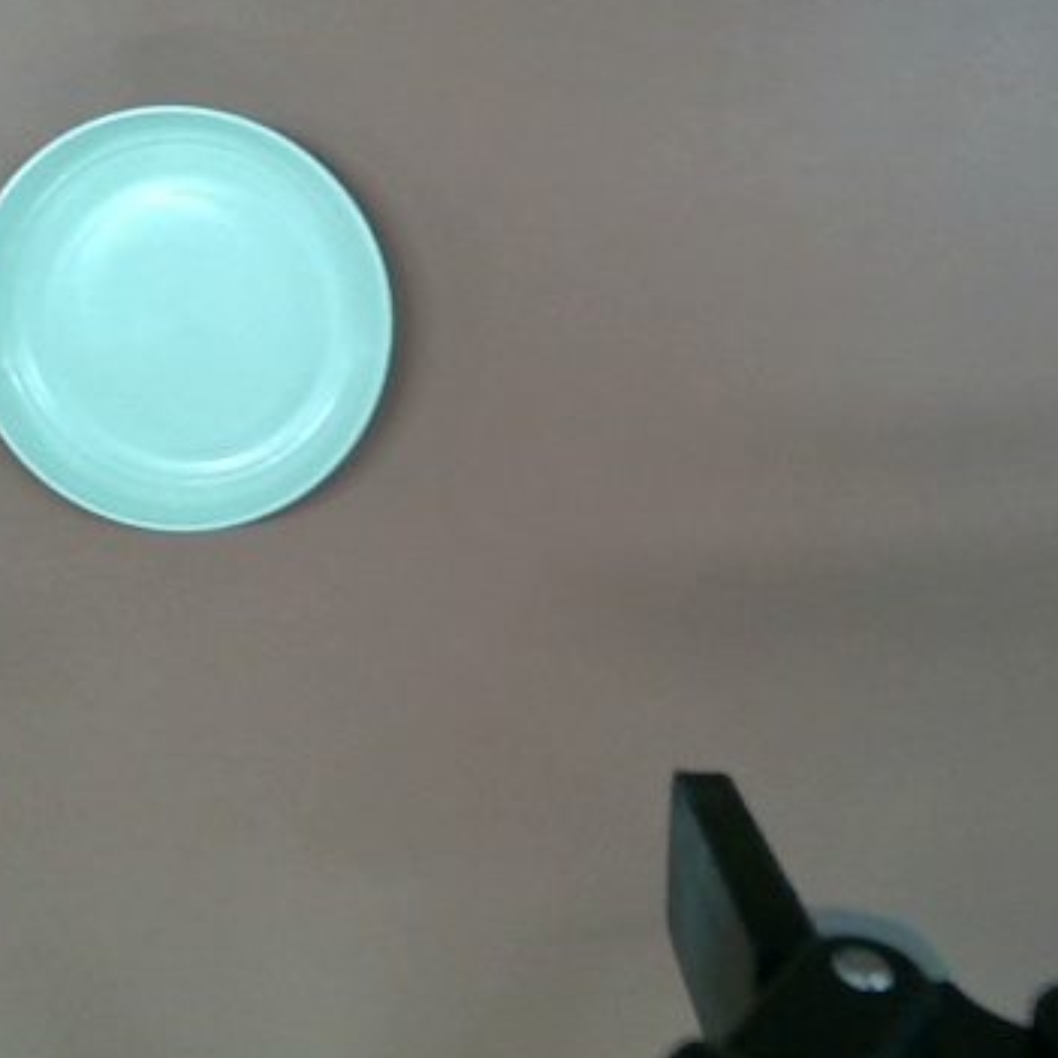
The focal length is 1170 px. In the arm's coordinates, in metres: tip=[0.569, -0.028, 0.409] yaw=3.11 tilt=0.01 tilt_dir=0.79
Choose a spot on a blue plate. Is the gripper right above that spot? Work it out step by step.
Blue plate: pixel (176, 278)
Going straight down, the gripper lands at: (392, 390)
Gap right in the image ≈ -0.102 m
Gap up in the image ≈ 0.056 m
Image right, in the arm's axes = (cos(yaw), sin(yaw)) = (cos(3.11), sin(3.11)) = (-1.000, 0.032)
Image up, in the arm's axes = (-sin(yaw), cos(yaw)) = (-0.032, -1.000)
Move = gap right × image right + gap up × image up = -0.102 × (-1.000, 0.032) + 0.056 × (-0.032, -1.000) = (0.100, -0.059) m
New position = tip + move = (0.569, -0.028) + (0.100, -0.059) = (0.669, -0.087) m
Distance to move = √(0.100² + (-0.059)²) = 0.116 m
Lined up (within 0.02 m)? 0.116 ≥ 0.02, so no
